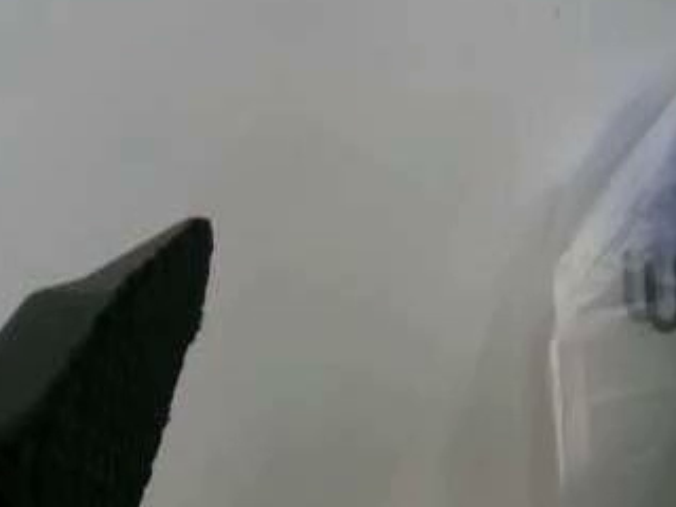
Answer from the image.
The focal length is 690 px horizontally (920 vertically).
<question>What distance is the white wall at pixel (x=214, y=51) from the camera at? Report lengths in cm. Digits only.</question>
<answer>36.7</answer>
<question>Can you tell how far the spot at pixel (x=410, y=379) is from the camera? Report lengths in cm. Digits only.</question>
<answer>40.8</answer>
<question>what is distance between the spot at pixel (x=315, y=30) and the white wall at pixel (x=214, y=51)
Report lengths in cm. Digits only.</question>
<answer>5.3</answer>
